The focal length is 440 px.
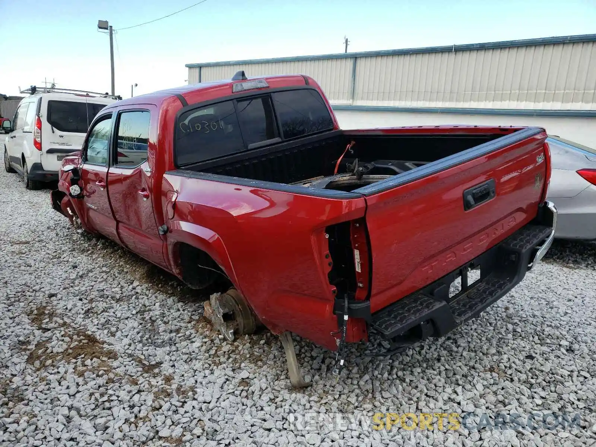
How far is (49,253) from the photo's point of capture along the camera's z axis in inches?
216

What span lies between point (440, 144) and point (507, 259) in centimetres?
130

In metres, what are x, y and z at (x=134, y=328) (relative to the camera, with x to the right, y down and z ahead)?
(-1.36, 0.87, 3.66)

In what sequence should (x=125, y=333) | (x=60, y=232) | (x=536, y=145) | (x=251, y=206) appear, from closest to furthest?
(x=251, y=206) → (x=536, y=145) → (x=125, y=333) → (x=60, y=232)

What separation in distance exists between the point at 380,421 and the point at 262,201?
1431mm

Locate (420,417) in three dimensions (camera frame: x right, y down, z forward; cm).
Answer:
(71, 113, 256)

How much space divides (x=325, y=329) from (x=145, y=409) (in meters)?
1.27

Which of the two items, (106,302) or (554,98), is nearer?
(106,302)

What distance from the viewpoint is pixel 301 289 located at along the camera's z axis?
234cm

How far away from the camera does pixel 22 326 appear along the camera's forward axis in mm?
3652

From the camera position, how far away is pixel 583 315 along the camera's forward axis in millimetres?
3719

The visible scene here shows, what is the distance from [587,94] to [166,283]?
1058cm

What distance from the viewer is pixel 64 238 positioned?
242 inches

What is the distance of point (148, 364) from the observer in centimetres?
316

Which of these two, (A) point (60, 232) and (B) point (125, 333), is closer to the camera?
(B) point (125, 333)

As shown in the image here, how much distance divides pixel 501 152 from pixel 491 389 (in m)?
1.48

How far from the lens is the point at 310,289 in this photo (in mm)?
2289

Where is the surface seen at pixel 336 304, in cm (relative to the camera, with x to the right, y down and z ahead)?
(20, 41, 226)

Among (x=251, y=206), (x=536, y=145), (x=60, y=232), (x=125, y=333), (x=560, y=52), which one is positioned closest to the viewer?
(x=251, y=206)

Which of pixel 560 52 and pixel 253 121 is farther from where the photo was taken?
pixel 560 52

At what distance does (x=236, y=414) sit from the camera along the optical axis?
2629 millimetres

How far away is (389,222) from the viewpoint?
219 centimetres

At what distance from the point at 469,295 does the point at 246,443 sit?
161cm
